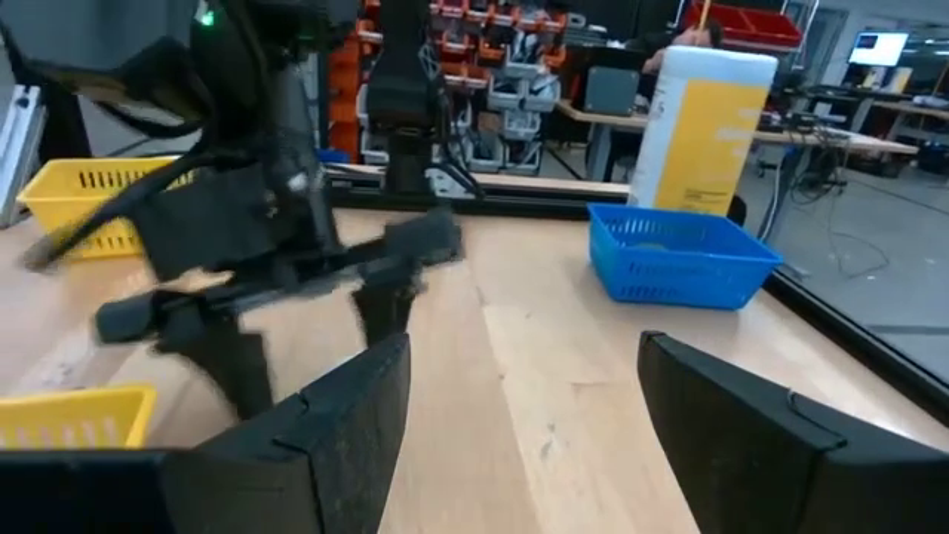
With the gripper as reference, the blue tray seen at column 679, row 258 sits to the right.
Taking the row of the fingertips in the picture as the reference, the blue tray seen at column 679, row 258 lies above it.
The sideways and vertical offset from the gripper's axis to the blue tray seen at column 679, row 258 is 16.0 centimeters to the right and 7.7 centimeters down.
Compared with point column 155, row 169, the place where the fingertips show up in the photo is lower.
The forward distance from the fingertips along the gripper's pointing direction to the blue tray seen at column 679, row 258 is 28.6 centimeters.
